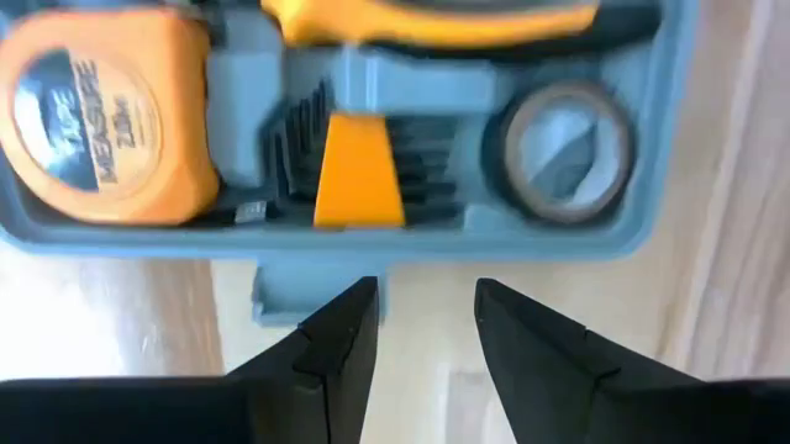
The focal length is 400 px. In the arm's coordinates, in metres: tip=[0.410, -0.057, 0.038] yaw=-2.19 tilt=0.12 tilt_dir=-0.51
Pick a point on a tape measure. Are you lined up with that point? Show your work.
Tape measure: pixel (103, 82)
Going straight down, the gripper lands at: (427, 251)
Error right in the picture ≈ -0.087 m
Error up in the picture ≈ 0.057 m
Picture right, in the arm's axes = (cos(yaw), sin(yaw)) = (cos(-2.19), sin(-2.19)) = (-0.580, -0.814)
Picture up, in the arm's axes = (-sin(yaw), cos(yaw)) = (0.814, -0.580)
Move = error right × picture right + error up × picture up = -0.087 × (-0.580, -0.814) + 0.057 × (0.814, -0.580) = (0.097, 0.038) m
Target = tip + move = (0.410, -0.057) + (0.097, 0.038) = (0.507, -0.019) m
Distance to move = √(0.097² + 0.038²) = 0.104 m
Lined up (within 0.02 m)? 0.104 ≥ 0.02, so no
